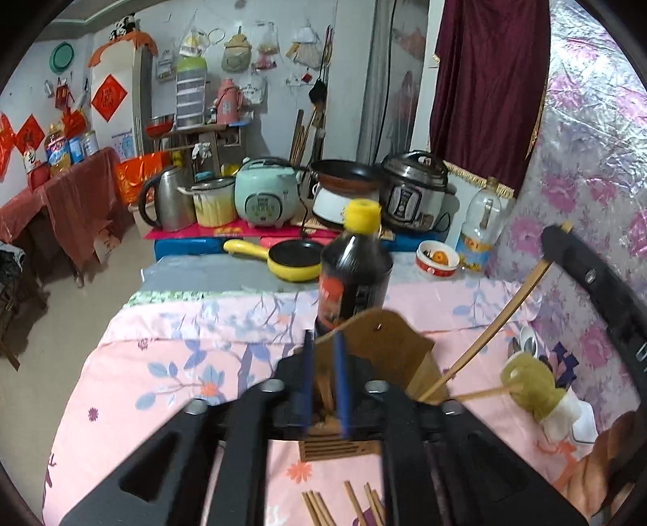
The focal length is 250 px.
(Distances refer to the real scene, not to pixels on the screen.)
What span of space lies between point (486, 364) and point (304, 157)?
2.14 m

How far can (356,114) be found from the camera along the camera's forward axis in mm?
1763

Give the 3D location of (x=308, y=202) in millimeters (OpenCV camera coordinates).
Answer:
(-59, -259, 861)

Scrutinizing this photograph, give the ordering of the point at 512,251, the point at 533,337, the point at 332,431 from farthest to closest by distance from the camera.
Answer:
the point at 512,251 → the point at 533,337 → the point at 332,431

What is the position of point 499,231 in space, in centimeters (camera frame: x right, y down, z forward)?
(50.8, -12.9, 58.7)

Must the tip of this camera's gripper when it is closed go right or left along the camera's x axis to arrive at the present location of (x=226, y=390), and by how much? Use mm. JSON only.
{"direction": "left", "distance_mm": 144}

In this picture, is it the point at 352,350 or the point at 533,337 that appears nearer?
the point at 352,350

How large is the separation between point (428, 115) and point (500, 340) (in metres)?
0.98

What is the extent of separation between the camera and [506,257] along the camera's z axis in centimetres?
58.7

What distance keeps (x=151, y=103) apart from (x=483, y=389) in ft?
9.16

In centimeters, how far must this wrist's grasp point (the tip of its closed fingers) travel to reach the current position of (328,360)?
10.4

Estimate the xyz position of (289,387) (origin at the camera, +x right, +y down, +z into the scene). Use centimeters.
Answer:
(-1.2, 3.8, 7.7)

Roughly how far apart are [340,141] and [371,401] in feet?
7.22

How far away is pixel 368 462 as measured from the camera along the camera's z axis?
0.25 m

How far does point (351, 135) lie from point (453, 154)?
53.02 inches

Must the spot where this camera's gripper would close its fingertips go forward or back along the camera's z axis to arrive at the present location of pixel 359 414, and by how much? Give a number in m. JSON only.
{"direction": "back", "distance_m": 0.063}

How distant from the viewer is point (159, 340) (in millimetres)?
376

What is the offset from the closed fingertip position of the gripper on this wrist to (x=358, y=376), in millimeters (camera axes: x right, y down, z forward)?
(13, 3, -44)

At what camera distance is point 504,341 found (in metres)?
0.42

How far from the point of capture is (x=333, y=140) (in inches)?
75.07

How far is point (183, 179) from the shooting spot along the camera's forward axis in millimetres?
714

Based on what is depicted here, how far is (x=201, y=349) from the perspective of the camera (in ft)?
1.24

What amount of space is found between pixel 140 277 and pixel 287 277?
1.25 meters

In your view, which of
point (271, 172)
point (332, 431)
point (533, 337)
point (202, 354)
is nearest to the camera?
point (332, 431)

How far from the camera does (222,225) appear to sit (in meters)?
0.80

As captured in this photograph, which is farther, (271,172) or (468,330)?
(271,172)
